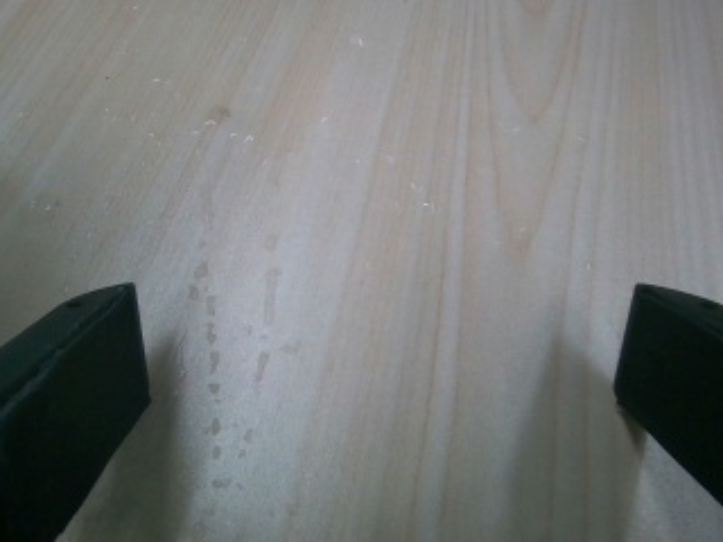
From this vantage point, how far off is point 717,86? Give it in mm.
142 millimetres.
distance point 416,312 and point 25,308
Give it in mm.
roughly 84 millimetres
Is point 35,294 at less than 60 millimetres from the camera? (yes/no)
no
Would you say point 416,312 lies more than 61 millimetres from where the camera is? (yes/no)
yes
